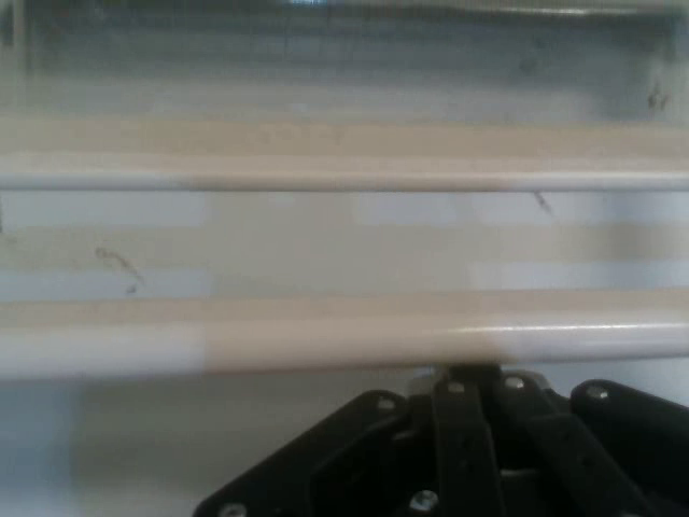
The segment joining the surface at 39,453 and the surface at 123,418 has a length of 4 cm.
The estimated depth of the surface at 123,418 from the camera is 29 cm.
Relative to the camera, the surface at 39,453 sits at a depth of 27 cm.
